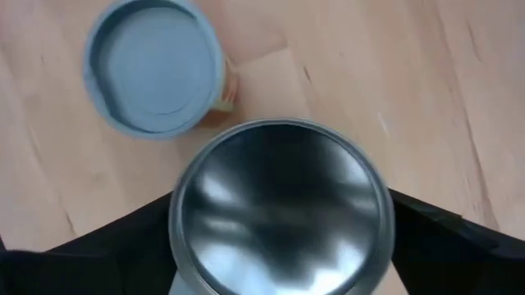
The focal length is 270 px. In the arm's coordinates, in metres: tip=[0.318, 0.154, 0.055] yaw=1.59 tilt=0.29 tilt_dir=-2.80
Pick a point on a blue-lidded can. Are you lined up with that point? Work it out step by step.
Blue-lidded can: at (155, 66)
Spot straight below the gripper: (286, 193)
Error right in the image ≈ -0.064 m
Error up in the image ≈ 0.056 m
Image right, in the arm's axes = (cos(yaw), sin(yaw)) = (cos(1.59), sin(1.59)) = (-0.019, 1.000)
Image up, in the arm's axes = (-sin(yaw), cos(yaw)) = (-1.000, -0.019)
Move = error right × image right + error up × image up = -0.064 × (-0.019, 1.000) + 0.056 × (-1.000, -0.019) = (-0.055, -0.065) m
Target = tip + move = (0.318, 0.154) + (-0.055, -0.065) = (0.263, 0.089) m
Distance to move = √((-0.055)² + (-0.065)²) = 0.085 m
Lined up (within 0.02 m)? 0.085 ≥ 0.02, so no
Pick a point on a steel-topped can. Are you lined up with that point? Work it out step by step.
Steel-topped can: at (282, 204)
Spot straight below the gripper: (286, 193)
Error right in the image ≈ -0.001 m
Error up in the image ≈ 0.003 m
Image right, in the arm's axes = (cos(yaw), sin(yaw)) = (cos(1.59), sin(1.59)) = (-0.019, 1.000)
Image up, in the arm's axes = (-sin(yaw), cos(yaw)) = (-1.000, -0.019)
Move = error right × image right + error up × image up = -0.001 × (-0.019, 1.000) + 0.003 × (-1.000, -0.019) = (-0.003, -0.001) m
Target = tip + move = (0.318, 0.154) + (-0.003, -0.001) = (0.315, 0.153) m
Distance to move = √((-0.003)² + (-0.001)²) = 0.003 m
Lined up (within 0.02 m)? 0.003 < 0.02, so yes
